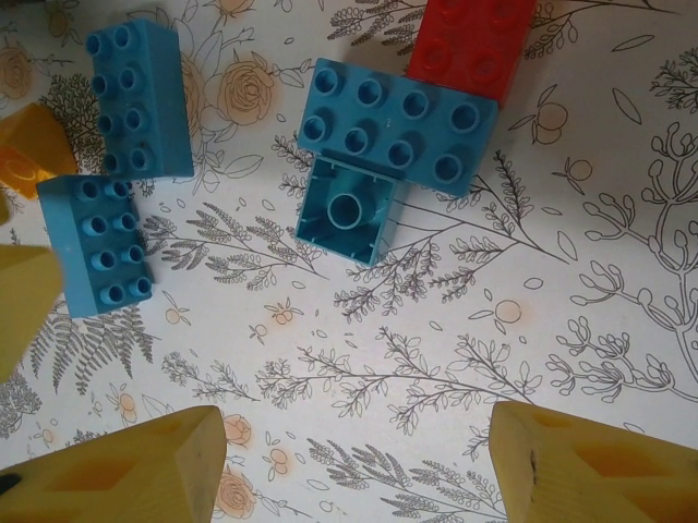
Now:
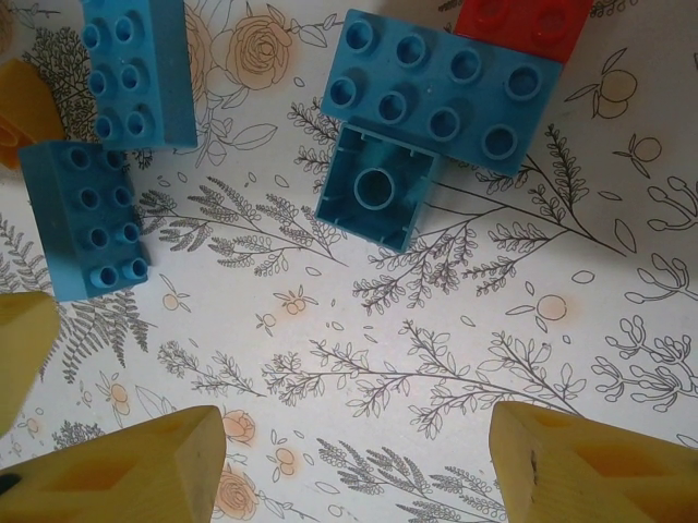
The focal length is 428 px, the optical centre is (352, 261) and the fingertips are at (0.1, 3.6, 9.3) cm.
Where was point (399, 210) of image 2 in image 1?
[370, 228]
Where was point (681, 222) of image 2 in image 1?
[613, 233]
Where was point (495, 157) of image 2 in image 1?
[444, 182]
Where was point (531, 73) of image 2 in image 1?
[470, 110]
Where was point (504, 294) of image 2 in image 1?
[466, 301]
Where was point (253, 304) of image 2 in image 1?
[246, 316]
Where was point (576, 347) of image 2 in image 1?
[531, 346]
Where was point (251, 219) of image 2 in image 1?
[242, 239]
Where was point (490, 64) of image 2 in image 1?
[436, 103]
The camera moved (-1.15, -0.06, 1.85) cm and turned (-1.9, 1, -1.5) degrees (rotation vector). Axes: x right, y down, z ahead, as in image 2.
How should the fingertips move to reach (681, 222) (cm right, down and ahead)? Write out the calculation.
Match in image 1: (613, 233)
Lens distortion: small
With the camera's turn undone = (613, 233) rotated by (1.9, -1, 1.5) degrees = (604, 226)
Disparity in x = 604 − 681 = -77 px
Pixels from centre = 604 − 352 = 252 px
Depth = (focal length × move right − pixels from centre × move ahead) / disparity = (428 × (-1.15) − 252 × 1.85) / (-77) = (-492.2 − 466.2) / (-77) = -958.4 / (-77) = 12.4 cm
Right of the camera ≈ 9.7 cm
Down from the camera ≈ -1.1 cm
Offset = (right, down, depth) − fingertips = (9.7, -1.1, 12.4) − (0.1, 3.6, 9.3) = (9.6, -4.7, 3.1) cm
Between the fingers? no
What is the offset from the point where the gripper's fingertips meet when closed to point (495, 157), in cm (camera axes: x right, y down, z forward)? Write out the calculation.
Match in image 1: (444, 182)
Lens distortion: small
With the camera's turn undone = (444, 182) rotated by (1.9, -1, 1.5) degrees = (439, 170)
Disparity in x = 439 − 495 = -56 px
Pixels from centre = 439 − 352 = 87 px
Depth = (focal length × move right − pixels from centre × move ahead) / disparity = (428 × (-1.15) − 87 × 1.85) / (-56) = (-492.2 − 160.95) / (-56) = -653.15 / (-56) = 11.7 cm
Right of the camera = (x − centre x) × depth / focal length = (495 − 352) × 11.7 / 428 = 3.9 cm
Down from the camera = (y − centre y) × depth / focal length = (157 − 261) × 11.7 / 428 = -2.8 cm
Offset = (right, down, depth) − fingertips = (3.9, -2.8, 11.7) − (0.1, 3.6, 9.3) = (3.8, -6.4, 2.4) cm
Between the fingers? no
